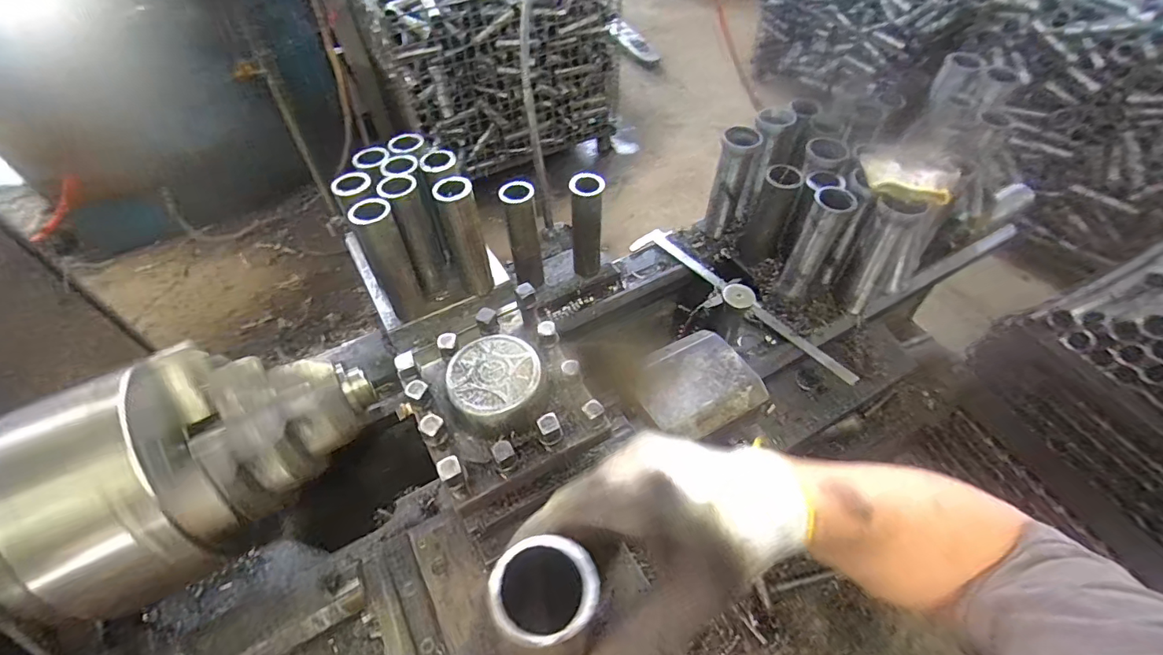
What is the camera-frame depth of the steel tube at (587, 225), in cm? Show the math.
Edge pixels: (586, 172), (586, 278)
Physical size across the view ≈ 15.9 cm
Size in pixels = 278 − 172 = 106 px
Focal length ≈ 500 px
Distance = focal length × physical size / size in pixels = 500 × 15.9 / 106 = 75.0 cm
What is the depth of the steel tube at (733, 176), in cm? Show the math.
Edge pixels: (746, 126), (714, 240)
Physical size across the view ≈ 19.6 cm
Size in pixels = √((746 − 714)² + (240 − 126)²) = 118 px
Distance = focal length × physical size / size in pixels = 500 × 19.6 / 118 = 83.1 cm
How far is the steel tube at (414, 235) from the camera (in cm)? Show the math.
Edge pixels: (390, 175), (444, 292)
Physical size across the view ≈ 17.1 cm
Size in pixels = √((444 − 390)² + (292 − 175)²) = 129 px
Distance = focal length × physical size / size in pixels = 500 × 17.1 / 129 = 66.3 cm
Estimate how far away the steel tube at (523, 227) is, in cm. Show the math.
Edge pixels: (522, 180), (534, 288)
Physical size across the view ≈ 16.1 cm
Size in pixels = √((534 − 522)² + (288 − 180)²) = 109 px
Distance = focal length × physical size / size in pixels = 500 × 16.1 / 109 = 73.9 cm
